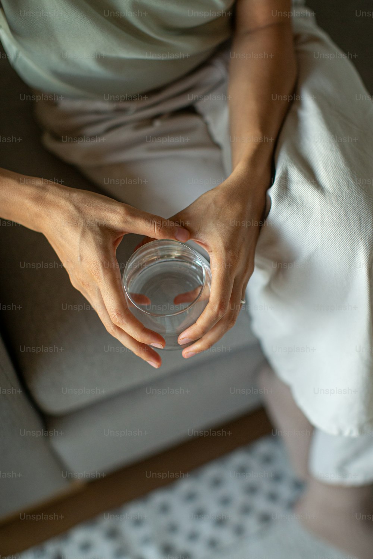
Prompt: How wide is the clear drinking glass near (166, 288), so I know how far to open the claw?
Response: 7.6 cm

